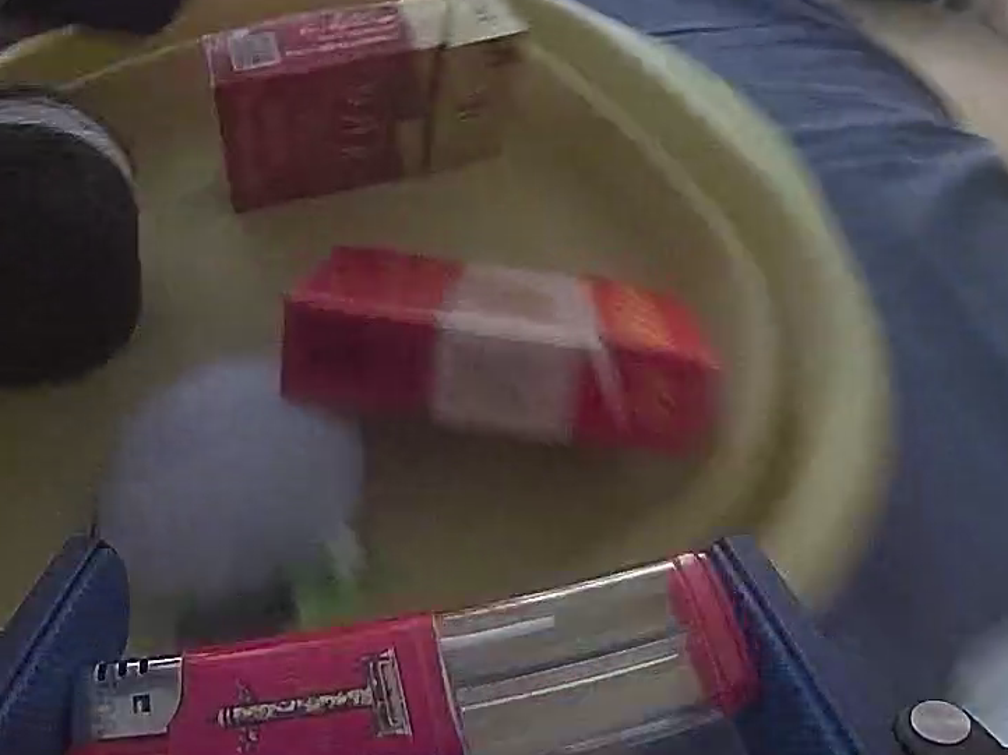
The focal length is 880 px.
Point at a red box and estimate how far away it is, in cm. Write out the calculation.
Location: (540, 356)
Endpoints: (284, 321), (720, 379)
Span in pixels = √((720 − 284)² + (379 − 321)²) = 440 px
Physical span ≈ 11.1 cm
Depth = focal length × physical span ÷ span in pixels = 880 × 11.1 ÷ 440 = 22.2 cm
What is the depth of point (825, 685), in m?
0.075
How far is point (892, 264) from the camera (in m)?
0.309
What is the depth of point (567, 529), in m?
0.216
